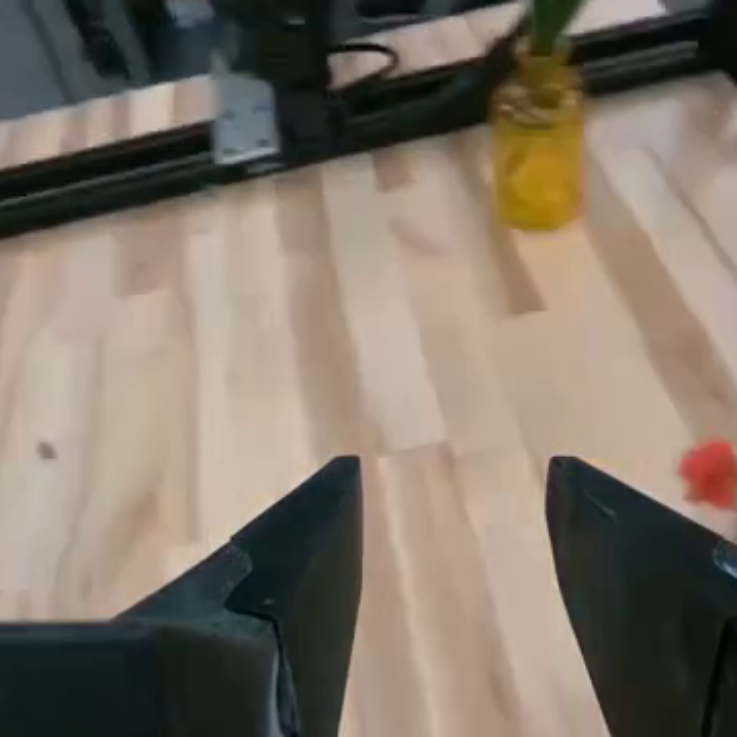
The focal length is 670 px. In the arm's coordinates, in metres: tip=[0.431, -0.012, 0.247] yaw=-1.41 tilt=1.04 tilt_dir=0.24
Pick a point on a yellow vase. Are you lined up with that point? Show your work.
Yellow vase: at (535, 152)
Going straight down, the gripper lands: below the picture
Gap right in the picture ~ 0.063 m
Gap up in the picture ~ 0.346 m
Picture right, in the arm's axes = (cos(yaw), sin(yaw)) = (cos(-1.41), sin(-1.41)) = (0.160, -0.987)
Picture up, in the arm's axes = (-sin(yaw), cos(yaw)) = (0.987, 0.160)
Move = gap right * picture right + gap up * picture up = 0.063 * (0.160, -0.987) + 0.346 * (0.987, 0.160) = (0.352, -0.007) m
Goal = tip + move = (0.431, -0.012) + (0.352, -0.007) = (0.783, -0.019) m
Distance to move = sqrt(0.352**2 + (-0.007)**2) = 0.352 m
Lined up (within 0.02 m)? 0.352 >= 0.02, so no
